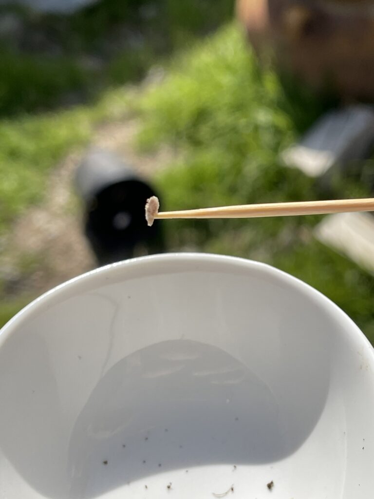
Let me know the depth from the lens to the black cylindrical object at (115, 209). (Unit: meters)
1.745m or so.
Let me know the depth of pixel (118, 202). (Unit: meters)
1.751m or so.
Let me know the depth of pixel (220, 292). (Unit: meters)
0.969m or so.
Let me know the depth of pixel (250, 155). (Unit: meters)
1.759m or so.
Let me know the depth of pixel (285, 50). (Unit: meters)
1.827m or so.
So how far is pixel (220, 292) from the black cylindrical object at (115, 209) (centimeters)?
Roughly 81.2cm.
